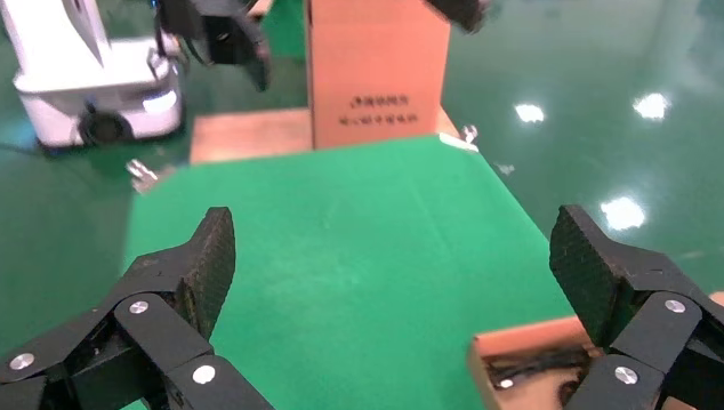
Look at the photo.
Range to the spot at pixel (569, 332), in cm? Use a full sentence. In this image, the depth of the spot at pixel (569, 332) is roughly 58.7 cm.
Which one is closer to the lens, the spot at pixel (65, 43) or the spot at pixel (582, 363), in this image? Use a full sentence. Of the spot at pixel (65, 43) and the spot at pixel (582, 363), the camera is closer to the spot at pixel (582, 363).
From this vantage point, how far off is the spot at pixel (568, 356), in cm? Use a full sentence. From the viewpoint of this photo, the spot at pixel (568, 356) is 58.0 cm away.
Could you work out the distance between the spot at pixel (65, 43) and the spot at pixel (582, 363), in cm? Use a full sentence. Between the spot at pixel (65, 43) and the spot at pixel (582, 363), the distance is 204.9 cm.
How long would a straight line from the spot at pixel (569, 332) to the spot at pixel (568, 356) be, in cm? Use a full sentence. The segment joining the spot at pixel (569, 332) and the spot at pixel (568, 356) has a length of 2.7 cm.
